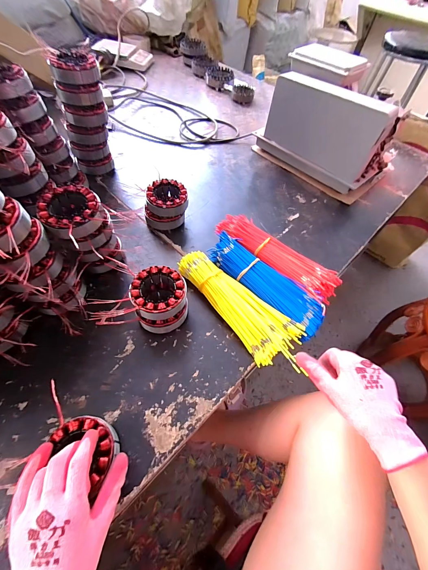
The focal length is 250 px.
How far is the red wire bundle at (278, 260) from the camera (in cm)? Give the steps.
Opposite edges: (224, 218), (335, 291)
True size ≈ 27.3 cm
Size in the image = √((335 - 224)² + (291 - 218)²) = 133 px
Distance from the camera = focal length × true size / size in the image = 250 × 27.3 / 133 = 51.3 cm
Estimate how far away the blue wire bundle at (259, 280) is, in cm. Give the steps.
Opposite edges: (219, 236), (320, 327)
True size ≈ 25.8 cm
Size in the image = √((320 - 219)² + (327 - 236)²) = 136 px
Distance from the camera = focal length × true size / size in the image = 250 × 25.8 / 136 = 47.4 cm
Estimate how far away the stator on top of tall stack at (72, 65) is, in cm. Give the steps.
Opposite edges: (50, 67), (99, 67)
True size ≈ 9.7 cm
Size in the image = 99 - 50 = 49 px
Distance from the camera = focal length × true size / size in the image = 250 × 9.7 / 49 = 49.5 cm
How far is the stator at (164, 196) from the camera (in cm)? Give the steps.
Opposite edges: (146, 198), (188, 198)
True size ≈ 8.9 cm
Size in the image = 188 - 146 = 42 px
Distance from the camera = focal length × true size / size in the image = 250 × 8.9 / 42 = 53.0 cm
